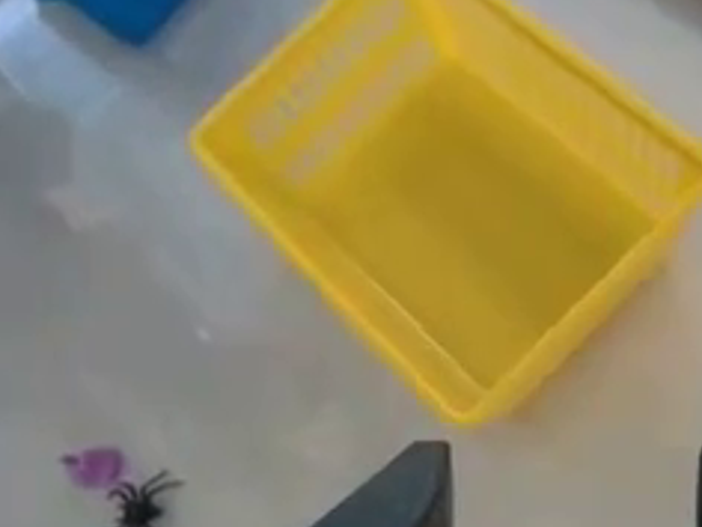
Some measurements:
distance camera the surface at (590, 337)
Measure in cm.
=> 33.2 centimetres
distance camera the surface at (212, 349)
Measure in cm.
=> 38.7 centimetres
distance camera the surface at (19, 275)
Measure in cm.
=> 43.7 centimetres
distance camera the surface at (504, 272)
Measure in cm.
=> 34.9 centimetres
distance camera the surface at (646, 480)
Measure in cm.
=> 30.6 centimetres
